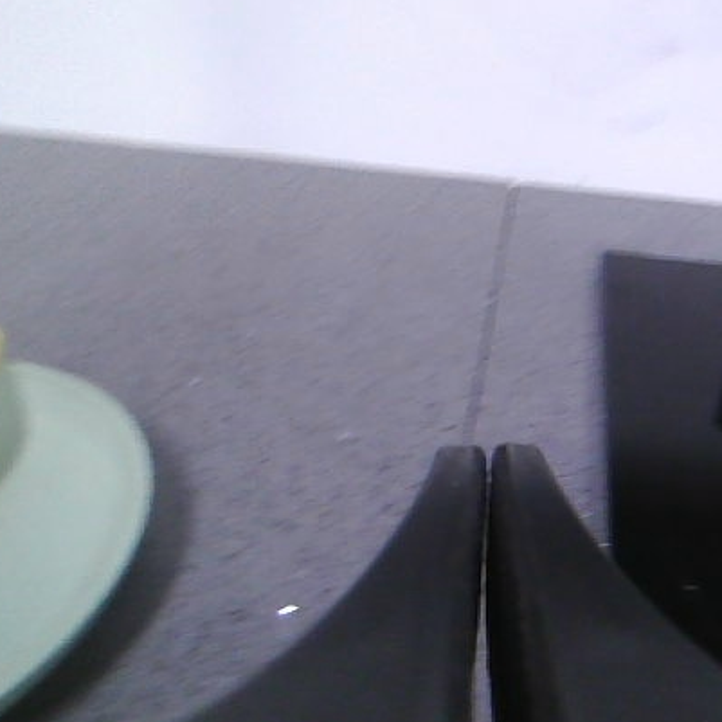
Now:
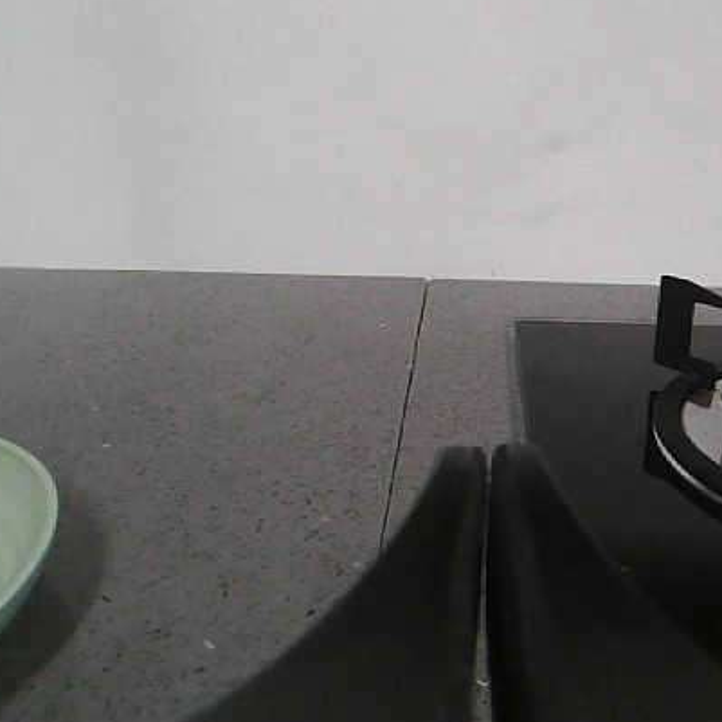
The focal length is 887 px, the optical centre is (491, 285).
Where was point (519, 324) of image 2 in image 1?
[607, 258]
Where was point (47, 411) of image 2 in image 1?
[139, 332]
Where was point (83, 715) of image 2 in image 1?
[175, 699]
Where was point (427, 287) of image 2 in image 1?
[513, 195]
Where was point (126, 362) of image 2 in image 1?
[213, 275]
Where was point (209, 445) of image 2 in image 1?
[292, 388]
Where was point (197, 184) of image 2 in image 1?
[282, 67]
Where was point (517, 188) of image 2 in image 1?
[616, 91]
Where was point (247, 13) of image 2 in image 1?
out of view
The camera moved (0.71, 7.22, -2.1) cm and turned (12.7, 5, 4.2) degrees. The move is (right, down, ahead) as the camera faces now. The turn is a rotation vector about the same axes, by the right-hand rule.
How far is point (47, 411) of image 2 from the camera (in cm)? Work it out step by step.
In image 1: (139, 332)
Lens distortion: small
Corrected for the turn = (139, 332) rotated by (-12.7, -5, -4.2) degrees = (41, 572)
Parallax in y = 572 - 411 = 161 px
Pixels from centre = 572 - 285 = 287 px
Depth = (focal length * move down - pixels from centre * move ahead) / parallax = (887 * 7.22 - 287 * (-2.1)) / 161 = (6404.14 - (-602.7)) / 161 = 7006.84 / 161 = 43.5 cm
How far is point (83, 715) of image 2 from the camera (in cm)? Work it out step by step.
In image 1: (175, 699)
Lens distortion: small
Corrected for the turn = (175, 699) rotated by (-12.7, -5, -4.2) degrees = (74, 1026)
Parallax in y = 1026 - 715 = 311 px
Pixels from centre = 1026 - 285 = 741 px
Depth = (focal length * move down - pixels from centre * move ahead) / parallax = (887 * 7.22 - 741 * (-2.1)) / 311 = (6404.14 - (-1556.1)) / 311 = 7960.24 / 311 = 25.6 cm
